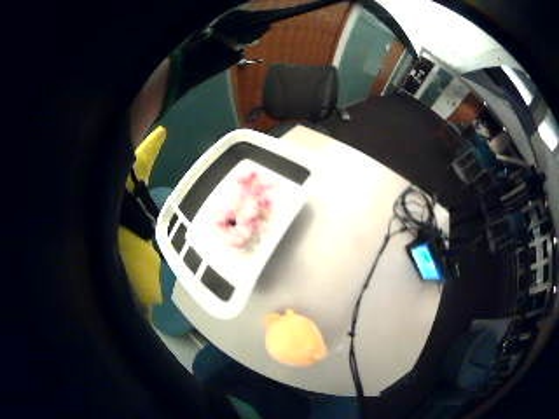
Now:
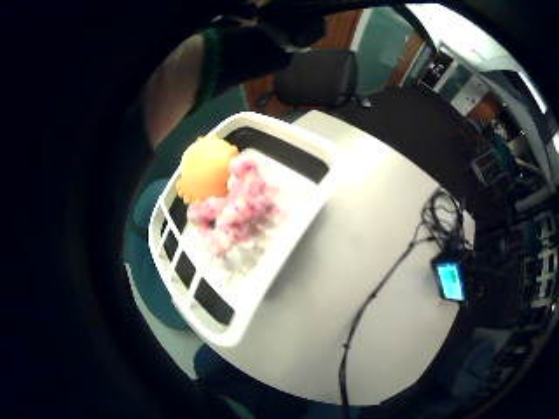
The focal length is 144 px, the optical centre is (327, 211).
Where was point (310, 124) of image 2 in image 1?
[295, 138]
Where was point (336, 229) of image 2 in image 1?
[323, 221]
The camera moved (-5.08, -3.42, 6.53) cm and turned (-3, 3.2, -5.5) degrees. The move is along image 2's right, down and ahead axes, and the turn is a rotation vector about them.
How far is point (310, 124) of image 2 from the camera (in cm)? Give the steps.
In image 1: (295, 138)
Lens distortion: too large to triangulate
Depth by eye ≈ 37.6 cm
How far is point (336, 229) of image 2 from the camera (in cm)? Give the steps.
In image 1: (323, 221)
Lens distortion: small
Without the rotation = (323, 221) rotated by (3, -3.2, 5.5) degrees = (314, 213)
Disparity in x = 314 - 336 = -22 px
Pixels from centre = 314 - 327 = -13 px
Depth = (focal length × move right - pixels from centre × move ahead) / disparity = (144 × (-5.08) - (-13) × 6.53) / (-22) = (-731.52 - (-84.89)) / (-22) = -646.63 / (-22) = 29.4 cm
